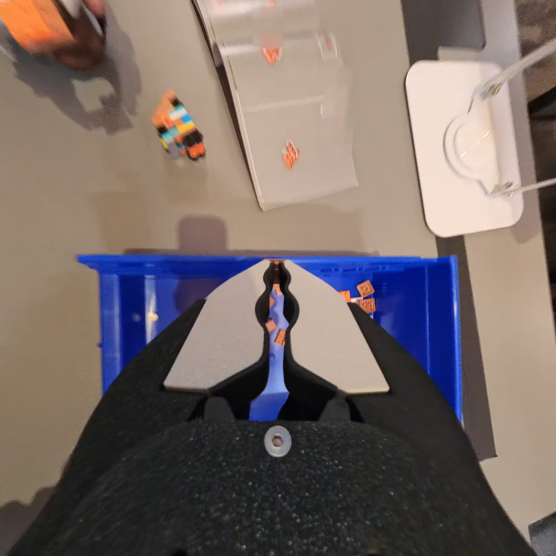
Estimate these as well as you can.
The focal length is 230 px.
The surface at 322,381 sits 6.6 cm from the camera.
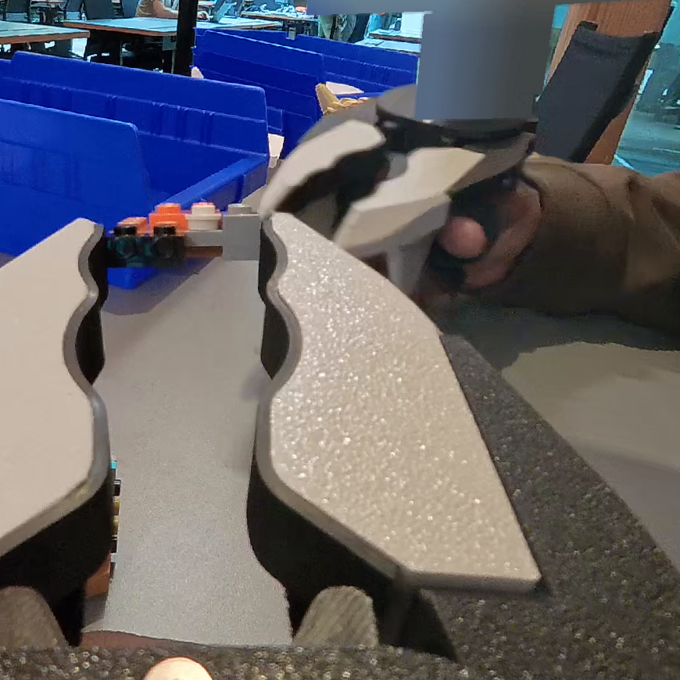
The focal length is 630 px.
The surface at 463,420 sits 8.7 cm from the camera.
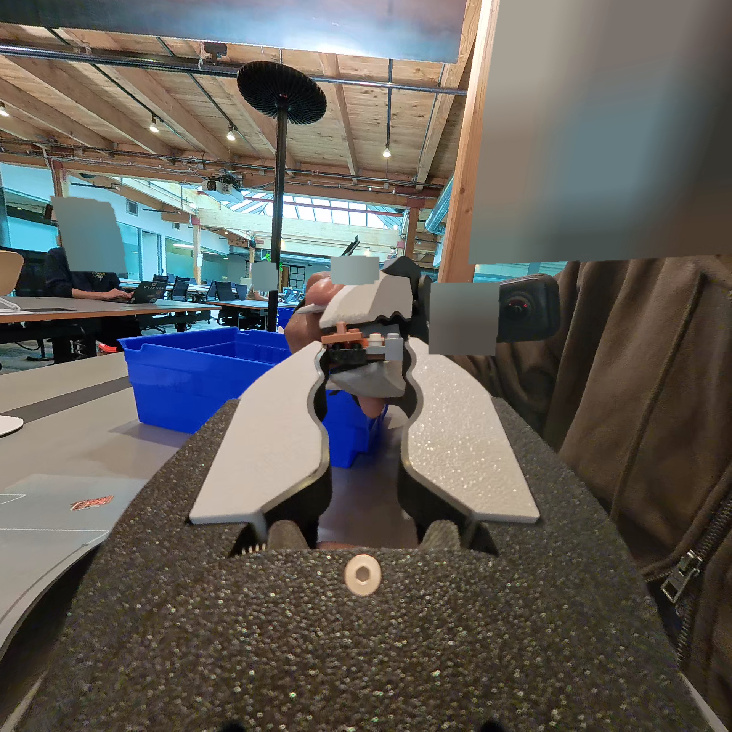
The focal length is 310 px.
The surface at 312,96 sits 142.5 cm from the camera.
